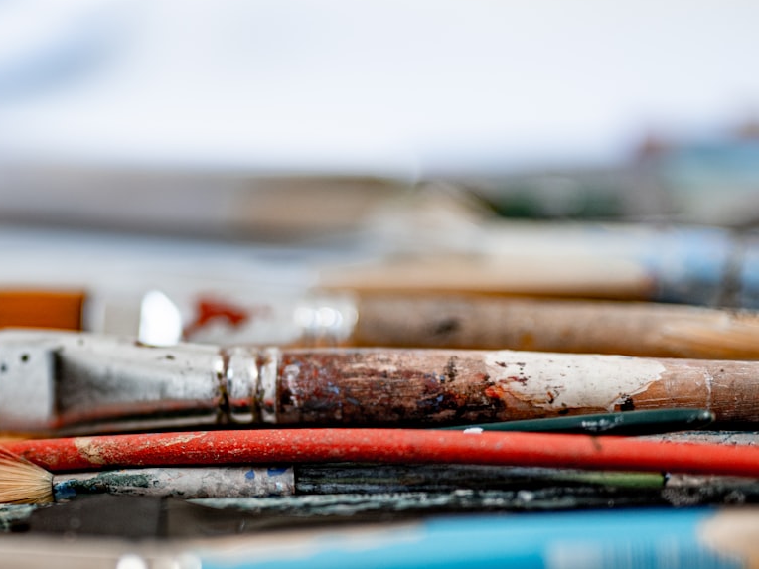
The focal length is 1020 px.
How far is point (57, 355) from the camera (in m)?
0.23
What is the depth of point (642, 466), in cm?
18.6
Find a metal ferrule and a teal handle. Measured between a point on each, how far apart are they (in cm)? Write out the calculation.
Metal ferrule: at (124, 383), depth ≈ 22.6 cm
Teal handle: at (608, 422), depth ≈ 20.0 cm
Difference across the image ≈ 9.8 cm
Depth difference = 22.6 − 20.0 = 2.6 cm
Total distance = √(difference across the image² + depth difference²) = √(9.8² + 2.6²) = 10.1 cm
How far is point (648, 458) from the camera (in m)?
0.19
